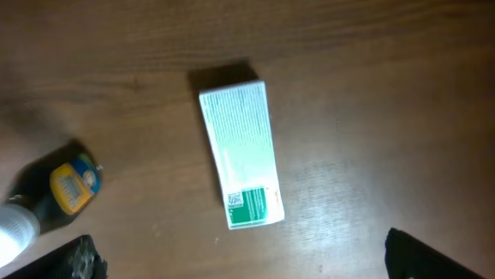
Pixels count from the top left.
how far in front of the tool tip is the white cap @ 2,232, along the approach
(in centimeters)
Something like 4.3 centimeters.
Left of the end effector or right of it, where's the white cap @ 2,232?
It's left for the white cap @ 2,232.
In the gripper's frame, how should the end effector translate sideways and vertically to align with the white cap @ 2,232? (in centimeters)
It's 12.1 centimeters left and 3.1 centimeters down.
